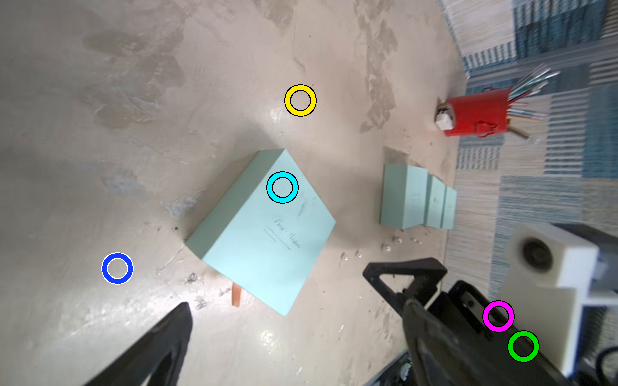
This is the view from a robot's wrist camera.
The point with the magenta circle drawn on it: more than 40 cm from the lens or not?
No.
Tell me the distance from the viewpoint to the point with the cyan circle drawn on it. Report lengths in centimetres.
16.2 cm.
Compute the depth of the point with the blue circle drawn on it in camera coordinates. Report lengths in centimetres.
12.6 cm.
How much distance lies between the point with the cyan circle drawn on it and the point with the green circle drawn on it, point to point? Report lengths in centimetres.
19.9 cm.
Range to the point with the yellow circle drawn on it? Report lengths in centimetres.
21.1 cm.
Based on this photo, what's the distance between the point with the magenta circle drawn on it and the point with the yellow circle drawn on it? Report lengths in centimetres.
24.8 cm.
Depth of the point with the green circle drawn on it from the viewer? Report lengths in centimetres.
15.1 cm.
